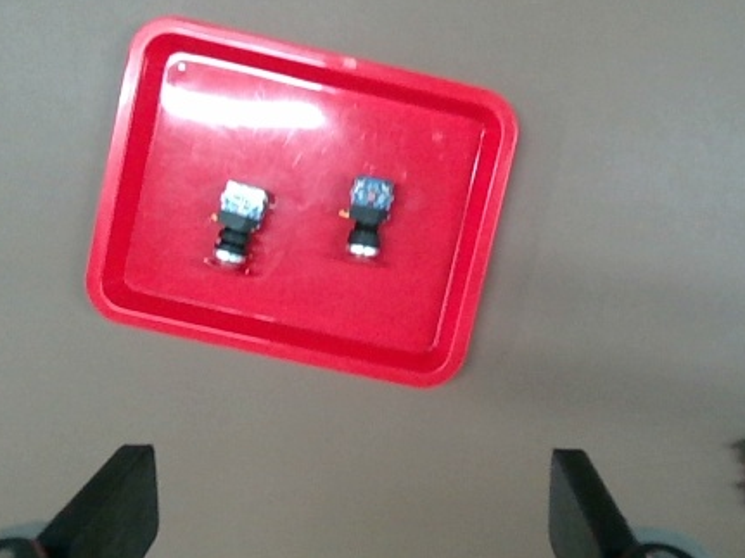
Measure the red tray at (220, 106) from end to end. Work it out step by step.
Physical span: about 33.3 cm
Endpoints: (108, 160), (489, 247)
Span in pixels = sqrt((489 - 108)^2 + (247 - 160)^2) = 391 px
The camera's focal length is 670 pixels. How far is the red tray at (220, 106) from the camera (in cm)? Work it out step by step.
Distance from the camera = focal length * physical span / span in pixels = 670 * 33.3 / 391 = 57.1 cm
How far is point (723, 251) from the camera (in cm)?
62.0
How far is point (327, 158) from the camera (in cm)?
59.7
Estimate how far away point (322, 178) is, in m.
0.599
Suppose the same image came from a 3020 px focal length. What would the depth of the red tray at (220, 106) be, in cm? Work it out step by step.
Distance from the camera = focal length * physical span / span in pixels = 3020 * 33.3 / 391 = 257.2 cm
